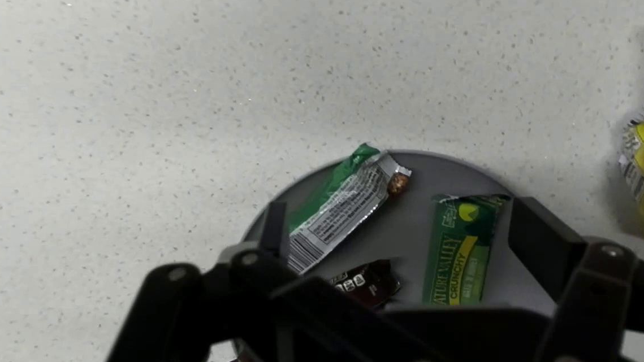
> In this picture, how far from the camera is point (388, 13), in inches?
Approx. 11.1 in.
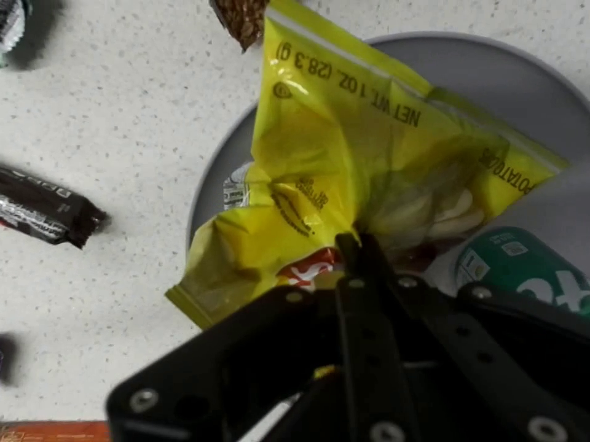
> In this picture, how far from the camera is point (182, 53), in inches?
Approx. 9.4 in.
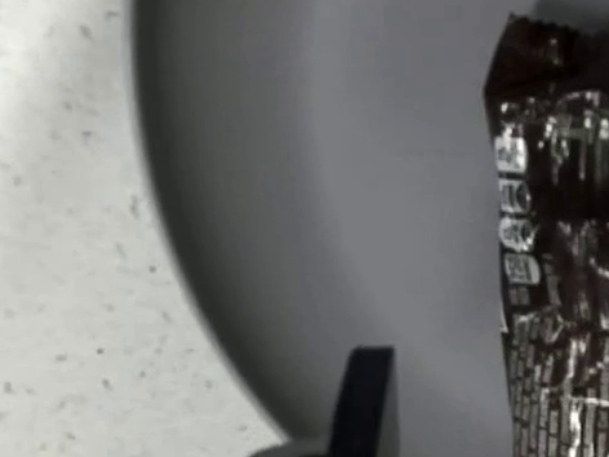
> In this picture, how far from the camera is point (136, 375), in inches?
Approx. 9.2 in.
